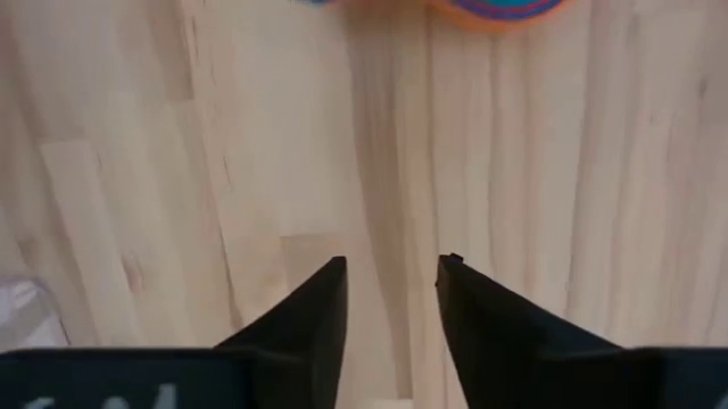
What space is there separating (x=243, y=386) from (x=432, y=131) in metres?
0.227

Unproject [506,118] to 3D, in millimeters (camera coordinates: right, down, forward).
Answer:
(94, -57, 237)

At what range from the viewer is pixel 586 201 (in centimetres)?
24.5

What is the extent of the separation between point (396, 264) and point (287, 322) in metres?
0.213

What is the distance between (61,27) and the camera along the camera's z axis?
0.252m

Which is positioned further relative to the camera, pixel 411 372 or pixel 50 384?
pixel 411 372

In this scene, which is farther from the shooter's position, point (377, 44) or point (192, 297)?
point (192, 297)

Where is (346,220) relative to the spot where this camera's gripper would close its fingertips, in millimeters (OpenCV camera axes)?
(-21, -8, 160)

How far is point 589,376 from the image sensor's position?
1.81 inches

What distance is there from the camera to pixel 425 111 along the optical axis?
24.1 cm

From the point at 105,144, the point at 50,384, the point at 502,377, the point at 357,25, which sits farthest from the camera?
the point at 105,144

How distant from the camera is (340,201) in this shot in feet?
0.870

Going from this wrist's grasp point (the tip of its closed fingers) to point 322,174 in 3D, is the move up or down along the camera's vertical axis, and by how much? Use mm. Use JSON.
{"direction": "up", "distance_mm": 42}

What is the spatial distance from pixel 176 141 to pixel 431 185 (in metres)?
0.186

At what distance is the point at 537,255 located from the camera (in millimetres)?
260

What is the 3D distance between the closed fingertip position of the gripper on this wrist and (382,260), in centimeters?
16.7

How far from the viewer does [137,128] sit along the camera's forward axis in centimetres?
26.7

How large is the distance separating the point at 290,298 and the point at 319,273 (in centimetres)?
1.7

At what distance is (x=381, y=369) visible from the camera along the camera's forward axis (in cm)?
30.3

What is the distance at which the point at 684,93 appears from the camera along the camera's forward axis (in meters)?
0.221

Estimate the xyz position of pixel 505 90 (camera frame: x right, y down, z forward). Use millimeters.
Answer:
(91, -74, 232)

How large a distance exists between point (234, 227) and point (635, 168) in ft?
0.920

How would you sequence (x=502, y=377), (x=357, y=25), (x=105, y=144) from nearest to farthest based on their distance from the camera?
(x=502, y=377) → (x=357, y=25) → (x=105, y=144)

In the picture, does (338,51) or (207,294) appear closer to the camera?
(338,51)

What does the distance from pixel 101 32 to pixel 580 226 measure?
354 millimetres

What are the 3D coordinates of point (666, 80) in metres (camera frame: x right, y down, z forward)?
(0.184, -0.077, 0.220)

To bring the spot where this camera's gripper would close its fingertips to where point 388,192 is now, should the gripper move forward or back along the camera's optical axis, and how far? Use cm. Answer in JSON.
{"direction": "forward", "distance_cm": 15.0}
